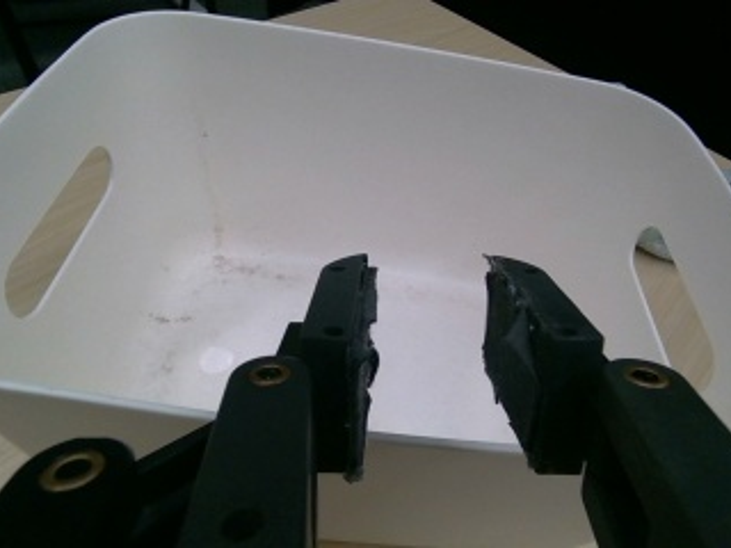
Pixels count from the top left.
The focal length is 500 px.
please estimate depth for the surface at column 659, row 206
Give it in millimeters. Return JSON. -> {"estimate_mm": 232}
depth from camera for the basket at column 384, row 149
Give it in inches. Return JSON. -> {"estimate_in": 10.8}
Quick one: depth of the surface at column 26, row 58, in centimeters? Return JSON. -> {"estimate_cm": 120.8}
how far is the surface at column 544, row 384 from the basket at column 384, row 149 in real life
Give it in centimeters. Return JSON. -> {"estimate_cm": 21.6}
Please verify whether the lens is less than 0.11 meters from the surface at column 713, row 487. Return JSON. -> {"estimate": true}
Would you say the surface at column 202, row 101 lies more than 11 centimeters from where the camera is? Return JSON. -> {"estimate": true}
